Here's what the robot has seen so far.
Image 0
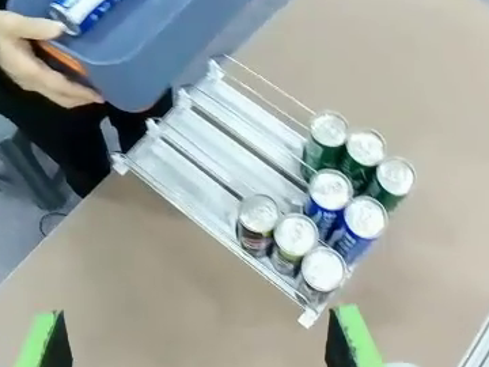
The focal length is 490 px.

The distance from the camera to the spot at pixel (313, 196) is 23.1 inches.
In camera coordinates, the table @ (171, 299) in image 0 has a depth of 26.5 inches.
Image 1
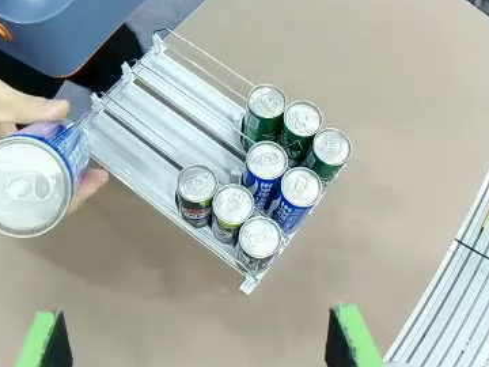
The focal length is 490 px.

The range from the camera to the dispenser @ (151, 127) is 29.8 inches.
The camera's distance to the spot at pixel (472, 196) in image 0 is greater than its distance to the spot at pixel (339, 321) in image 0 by 23.8 inches.
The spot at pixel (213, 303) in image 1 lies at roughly 26.8 inches from the camera.
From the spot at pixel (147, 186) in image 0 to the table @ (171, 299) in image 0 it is 7.1 inches.
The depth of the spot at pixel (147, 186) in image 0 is 29.1 inches.
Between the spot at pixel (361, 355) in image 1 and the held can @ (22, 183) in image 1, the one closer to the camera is the spot at pixel (361, 355) in image 1.
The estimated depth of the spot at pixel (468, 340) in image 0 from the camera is 25.6 inches.
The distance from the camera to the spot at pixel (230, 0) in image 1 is 34.0 inches.
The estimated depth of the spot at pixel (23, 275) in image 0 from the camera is 26.7 inches.
